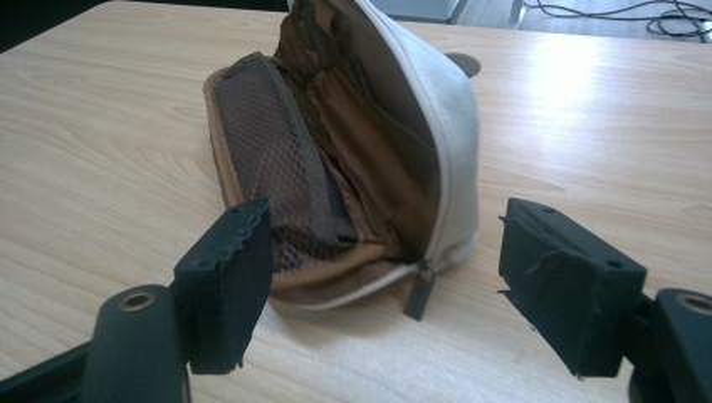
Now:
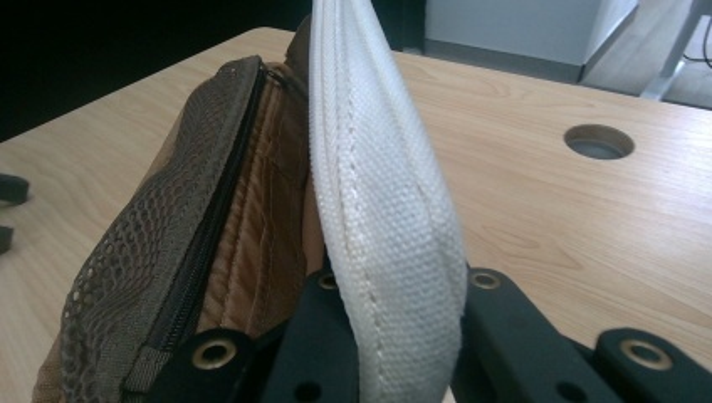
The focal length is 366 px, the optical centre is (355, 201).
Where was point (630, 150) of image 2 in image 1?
[478, 69]
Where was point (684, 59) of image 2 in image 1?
[525, 7]
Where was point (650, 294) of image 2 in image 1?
[504, 175]
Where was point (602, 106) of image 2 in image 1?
[454, 37]
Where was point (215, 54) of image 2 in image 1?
[59, 35]
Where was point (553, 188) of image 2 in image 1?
hidden
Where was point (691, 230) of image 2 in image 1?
[527, 123]
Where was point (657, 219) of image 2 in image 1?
[503, 119]
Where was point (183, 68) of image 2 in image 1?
[20, 53]
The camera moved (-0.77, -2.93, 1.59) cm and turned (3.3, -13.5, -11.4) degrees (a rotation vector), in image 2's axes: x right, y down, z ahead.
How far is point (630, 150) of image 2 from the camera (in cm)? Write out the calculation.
Match in image 1: (478, 69)
Lens distortion: small
With the camera's turn undone = (478, 69) rotated by (-3.3, 13.5, 11.4) degrees = (606, 116)
Disparity in y = 116 - 150 = -34 px
Pixels from centre = 116 - 201 = -85 px
Depth = (focal length * move down - pixels from centre * move ahead) / disparity = (366 * (-2.93) - (-85) * 1.59) / (-34) = (-1072.38 - (-135.15)) / (-34) = -937.23 / (-34) = 27.6 cm
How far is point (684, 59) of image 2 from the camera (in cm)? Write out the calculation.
Match in image 1: (525, 7)
Lens distortion: small
With the camera's turn undone = (525, 7) rotated by (-3.3, 13.5, 11.4) degrees = (678, 55)
Disparity in x = 678 - 684 = -6 px, too small to triangulate
Depth by eye: about 147.3 cm
